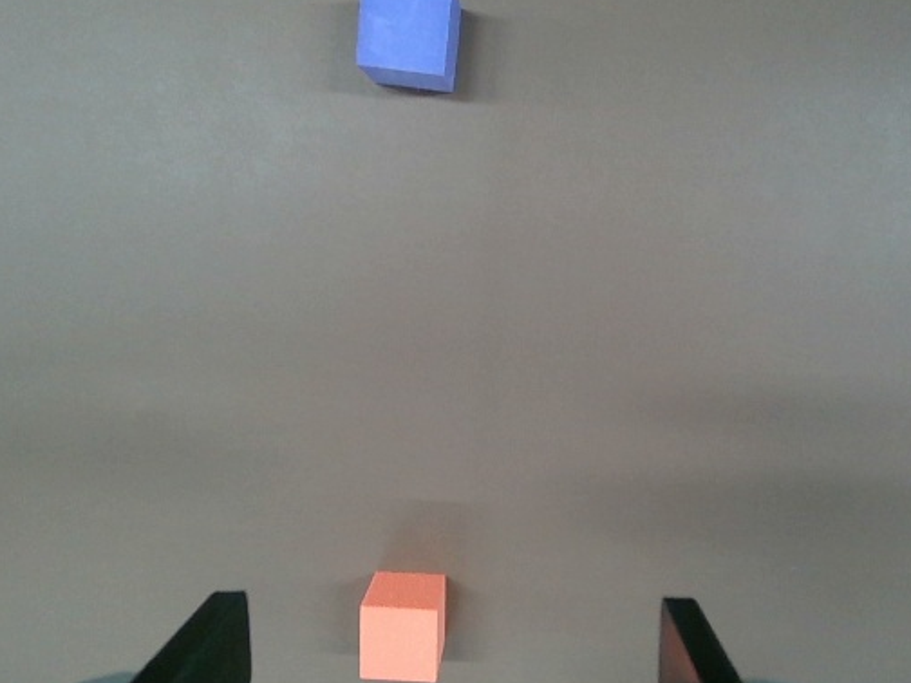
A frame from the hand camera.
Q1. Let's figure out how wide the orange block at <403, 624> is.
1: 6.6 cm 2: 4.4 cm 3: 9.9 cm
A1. 1

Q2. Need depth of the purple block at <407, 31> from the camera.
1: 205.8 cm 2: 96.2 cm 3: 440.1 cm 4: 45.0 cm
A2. 4

